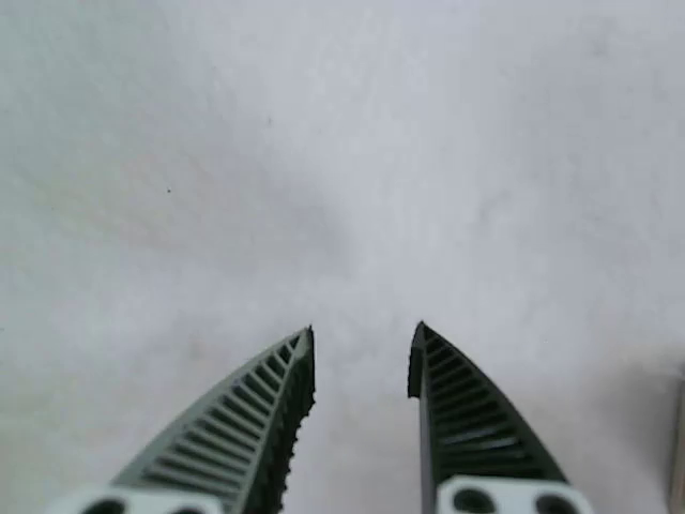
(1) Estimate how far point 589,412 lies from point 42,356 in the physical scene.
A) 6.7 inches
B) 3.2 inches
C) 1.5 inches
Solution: A
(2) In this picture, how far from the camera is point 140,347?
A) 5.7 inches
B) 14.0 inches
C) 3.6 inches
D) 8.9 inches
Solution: A
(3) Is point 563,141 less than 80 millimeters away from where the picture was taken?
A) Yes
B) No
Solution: B
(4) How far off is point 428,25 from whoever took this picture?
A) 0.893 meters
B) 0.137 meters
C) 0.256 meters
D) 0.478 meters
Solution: B
